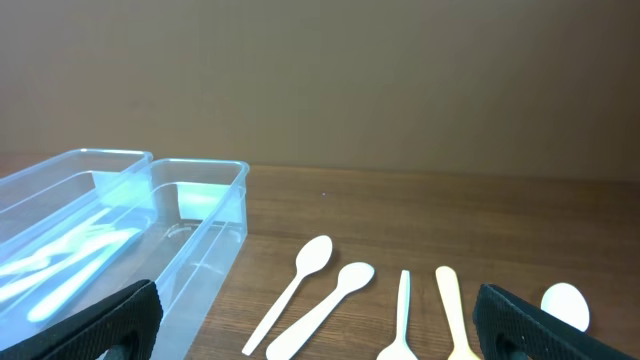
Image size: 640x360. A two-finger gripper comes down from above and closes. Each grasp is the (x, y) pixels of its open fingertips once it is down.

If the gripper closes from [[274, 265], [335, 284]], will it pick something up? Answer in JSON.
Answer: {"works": false, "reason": "slips"}

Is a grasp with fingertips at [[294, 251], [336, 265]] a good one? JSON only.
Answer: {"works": true}

